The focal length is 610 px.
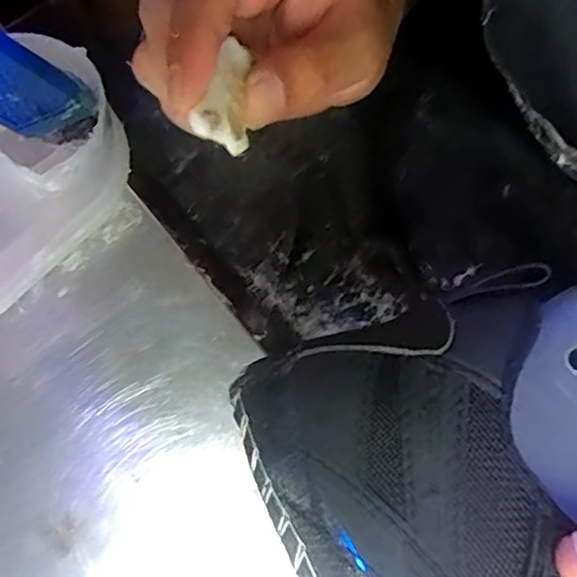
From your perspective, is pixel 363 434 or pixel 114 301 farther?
pixel 114 301

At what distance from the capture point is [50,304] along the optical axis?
33.7cm

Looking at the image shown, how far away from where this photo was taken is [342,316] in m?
0.488

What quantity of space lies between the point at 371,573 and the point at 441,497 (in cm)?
2.4

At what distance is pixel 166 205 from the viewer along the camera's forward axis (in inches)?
18.36

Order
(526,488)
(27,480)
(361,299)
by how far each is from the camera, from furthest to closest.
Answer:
(361,299), (27,480), (526,488)

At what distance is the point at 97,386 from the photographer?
0.332 metres

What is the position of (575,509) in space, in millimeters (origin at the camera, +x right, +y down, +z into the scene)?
(71, 55, 158)

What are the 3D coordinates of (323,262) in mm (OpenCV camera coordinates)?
(26, -21, 479)

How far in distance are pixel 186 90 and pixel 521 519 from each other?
0.154 metres

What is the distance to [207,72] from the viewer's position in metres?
0.198

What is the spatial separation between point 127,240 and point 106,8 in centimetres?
73.3

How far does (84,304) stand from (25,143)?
9.5 cm

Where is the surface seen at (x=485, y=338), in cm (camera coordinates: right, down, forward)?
(5.1, 1.3, 16.4)

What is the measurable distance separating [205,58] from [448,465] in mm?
142

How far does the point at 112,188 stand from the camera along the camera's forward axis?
0.340m

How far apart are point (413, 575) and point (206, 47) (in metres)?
0.165

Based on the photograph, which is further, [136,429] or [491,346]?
[136,429]

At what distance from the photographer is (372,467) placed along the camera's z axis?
0.152m

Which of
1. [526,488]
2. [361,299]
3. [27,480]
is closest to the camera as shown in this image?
[526,488]

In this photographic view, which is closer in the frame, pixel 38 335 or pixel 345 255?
pixel 38 335

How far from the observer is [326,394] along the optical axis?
165mm

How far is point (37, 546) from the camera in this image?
1.026ft
